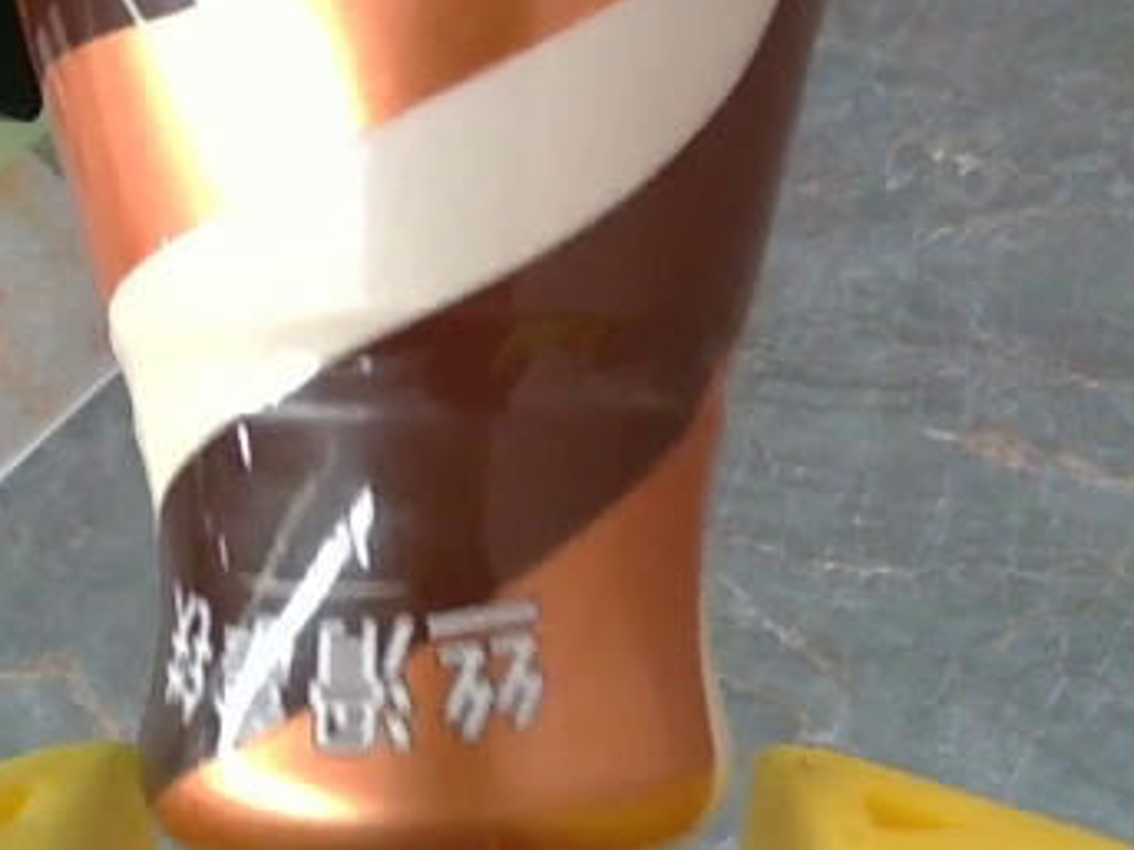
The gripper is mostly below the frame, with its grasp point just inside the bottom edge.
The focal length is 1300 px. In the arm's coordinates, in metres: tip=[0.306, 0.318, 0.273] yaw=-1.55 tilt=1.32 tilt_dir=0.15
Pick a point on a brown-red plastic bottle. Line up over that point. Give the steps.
Brown-red plastic bottle: at (438, 203)
Spot straight below the gripper: (454, 809)
Offset right in the picture ≈ 0.022 m
Offset up in the picture ≈ 0.009 m
Picture right, in the arm's axes = (cos(yaw), sin(yaw)) = (cos(-1.55), sin(-1.55)) = (0.021, -1.000)
Picture up, in the arm's axes = (-sin(yaw), cos(yaw)) = (1.000, 0.021)
Move = offset right × picture right + offset up × picture up = 0.022 × (0.021, -1.000) + 0.009 × (1.000, 0.021) = (0.009, -0.022) m
New position = tip + move = (0.306, 0.318) + (0.009, -0.022) = (0.315, 0.296) m
Length of the move = √(0.009² + (-0.022)²) = 0.024 m
Lined up already (within 0.02 m)? 0.024 ≥ 0.02, so no
